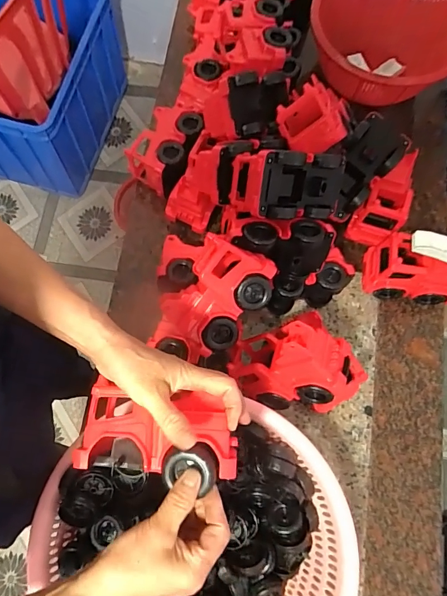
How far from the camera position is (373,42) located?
102.4 centimetres

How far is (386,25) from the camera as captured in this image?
3.249ft

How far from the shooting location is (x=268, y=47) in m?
0.710

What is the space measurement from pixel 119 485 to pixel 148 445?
0.160 m

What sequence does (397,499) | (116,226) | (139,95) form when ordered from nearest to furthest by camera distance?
(397,499)
(116,226)
(139,95)

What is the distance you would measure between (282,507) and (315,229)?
388 millimetres

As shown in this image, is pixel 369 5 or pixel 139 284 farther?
pixel 369 5

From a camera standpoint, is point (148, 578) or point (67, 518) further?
point (67, 518)

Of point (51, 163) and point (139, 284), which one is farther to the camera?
point (51, 163)

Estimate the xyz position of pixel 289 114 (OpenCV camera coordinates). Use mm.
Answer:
(92, -261, 630)

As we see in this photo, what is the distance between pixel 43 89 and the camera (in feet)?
4.034

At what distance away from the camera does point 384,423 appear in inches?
25.44

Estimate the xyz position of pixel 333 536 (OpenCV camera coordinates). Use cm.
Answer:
(13.9, 30.4, 47.5)

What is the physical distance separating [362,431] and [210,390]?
0.395m

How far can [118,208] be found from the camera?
4.776 ft

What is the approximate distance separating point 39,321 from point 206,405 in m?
0.173

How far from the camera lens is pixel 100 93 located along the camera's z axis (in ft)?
4.891

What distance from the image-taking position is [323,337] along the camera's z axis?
1.702 feet

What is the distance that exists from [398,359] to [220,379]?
454 mm

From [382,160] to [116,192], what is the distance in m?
1.060

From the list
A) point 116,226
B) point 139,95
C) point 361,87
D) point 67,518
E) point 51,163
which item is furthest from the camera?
point 139,95

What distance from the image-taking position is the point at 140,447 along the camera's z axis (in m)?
0.337

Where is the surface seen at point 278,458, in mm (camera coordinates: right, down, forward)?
(69, 207, 486)
